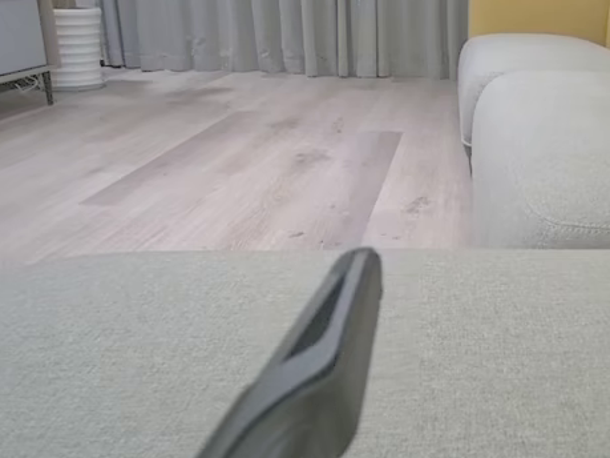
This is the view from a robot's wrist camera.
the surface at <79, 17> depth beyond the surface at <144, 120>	0.50 m
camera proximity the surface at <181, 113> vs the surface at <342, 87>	the surface at <181, 113>
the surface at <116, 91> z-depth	3.38 m
